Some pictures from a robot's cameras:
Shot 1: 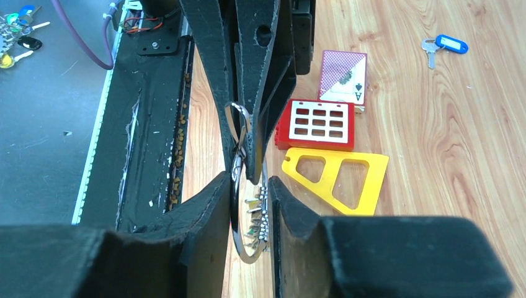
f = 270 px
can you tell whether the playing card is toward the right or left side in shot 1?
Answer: right
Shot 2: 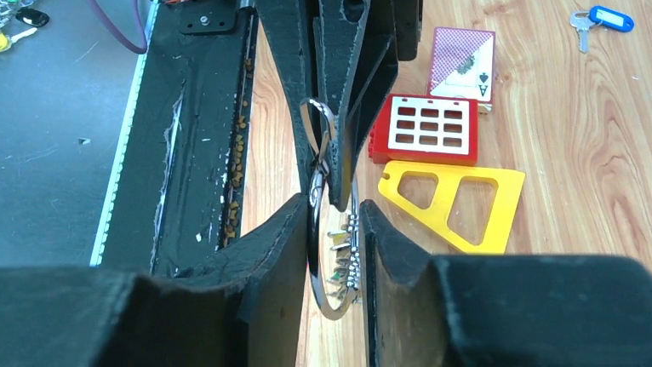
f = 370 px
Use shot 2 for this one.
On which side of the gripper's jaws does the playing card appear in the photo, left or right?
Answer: right
